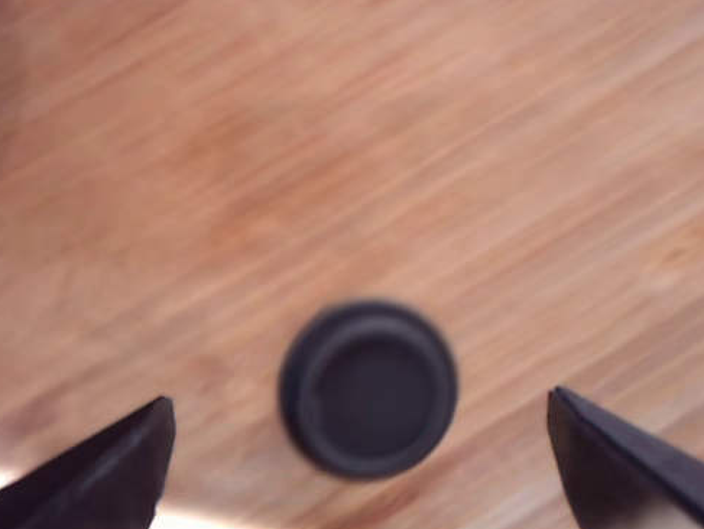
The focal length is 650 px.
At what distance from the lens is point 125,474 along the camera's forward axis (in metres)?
0.107

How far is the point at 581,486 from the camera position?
11.7cm

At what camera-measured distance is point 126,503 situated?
0.354 feet

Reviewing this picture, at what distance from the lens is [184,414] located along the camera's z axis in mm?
173

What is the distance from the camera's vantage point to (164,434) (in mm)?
123

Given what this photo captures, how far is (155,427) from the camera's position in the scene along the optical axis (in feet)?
0.387
